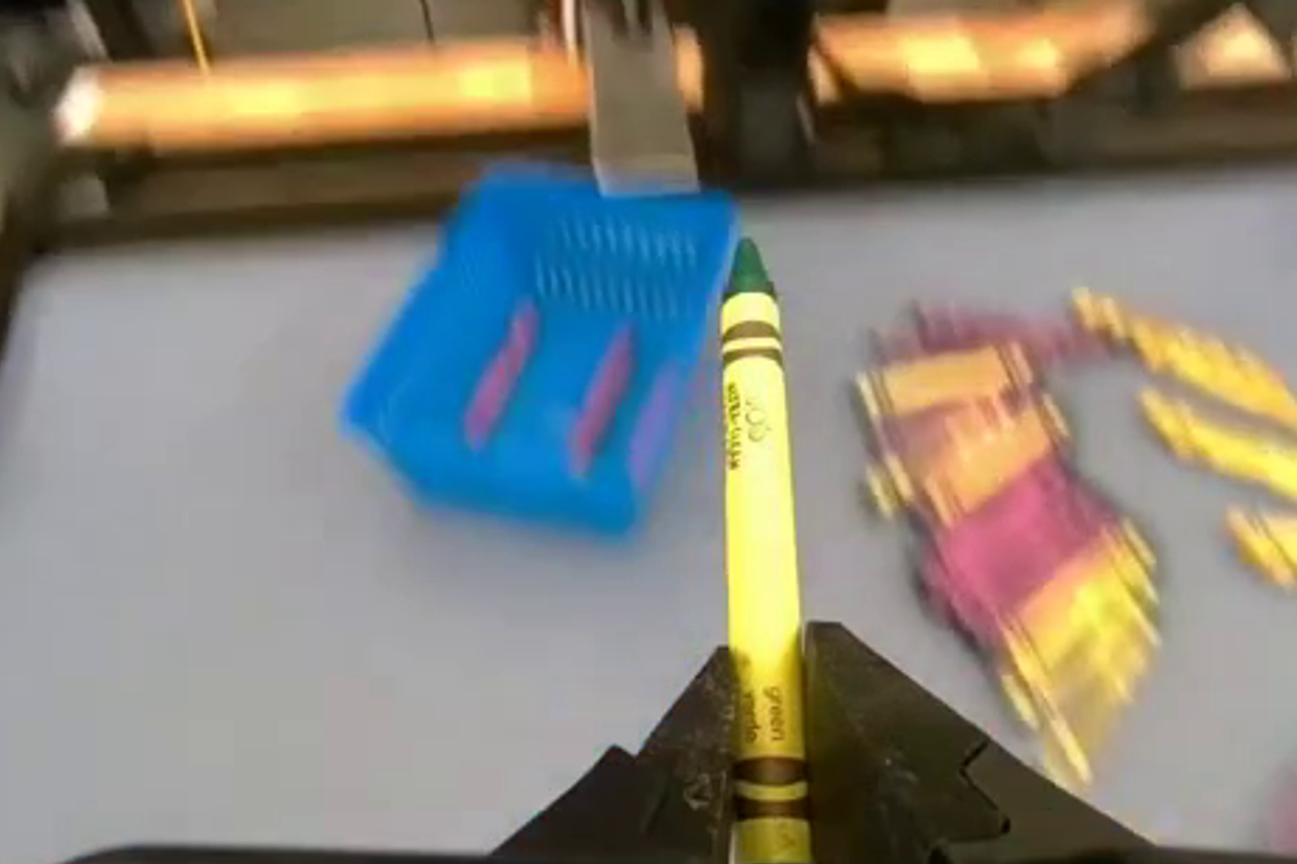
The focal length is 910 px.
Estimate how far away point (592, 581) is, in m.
0.338
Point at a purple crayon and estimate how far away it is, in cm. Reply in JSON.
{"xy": [499, 381], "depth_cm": 38.8}
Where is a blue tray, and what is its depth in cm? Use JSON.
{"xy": [516, 268], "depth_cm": 41.9}
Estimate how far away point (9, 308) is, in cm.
42.6
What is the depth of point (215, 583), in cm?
33.9
